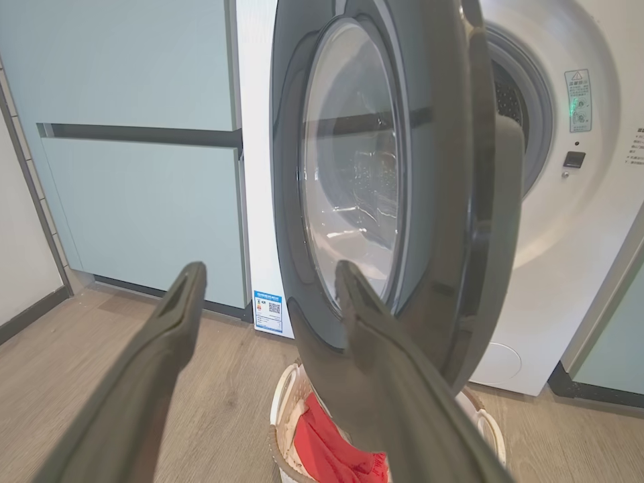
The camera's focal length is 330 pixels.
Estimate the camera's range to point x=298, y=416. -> Approx. 53.3 cm
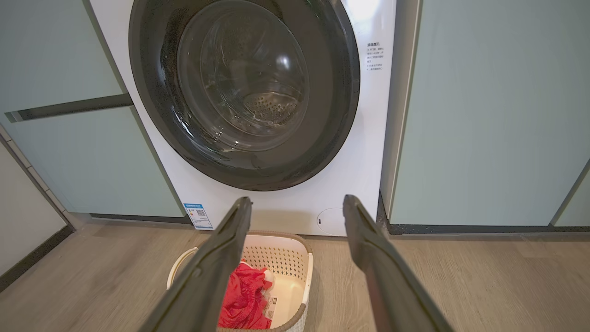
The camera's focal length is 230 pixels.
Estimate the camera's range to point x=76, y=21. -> Approx. 46.8 cm
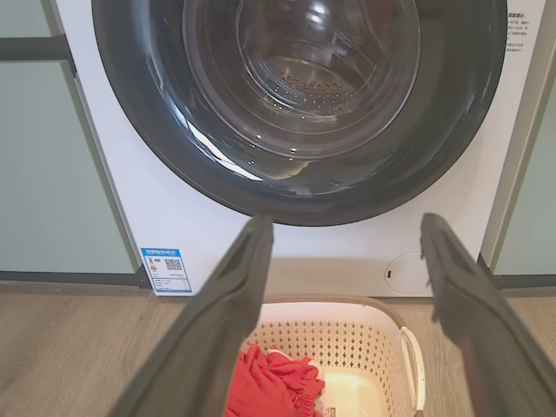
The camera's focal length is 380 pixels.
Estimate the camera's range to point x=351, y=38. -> Approx. 46.4 cm
